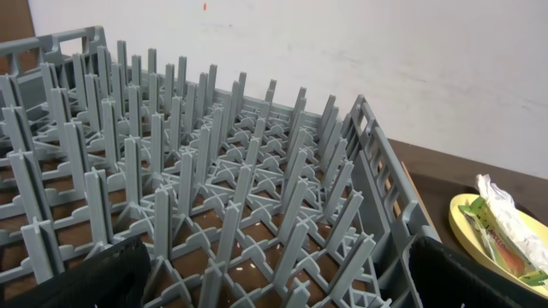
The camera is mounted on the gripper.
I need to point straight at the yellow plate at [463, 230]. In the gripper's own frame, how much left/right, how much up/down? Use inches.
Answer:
right: 10.2in and down: 7.5in
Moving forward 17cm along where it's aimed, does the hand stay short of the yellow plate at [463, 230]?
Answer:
yes
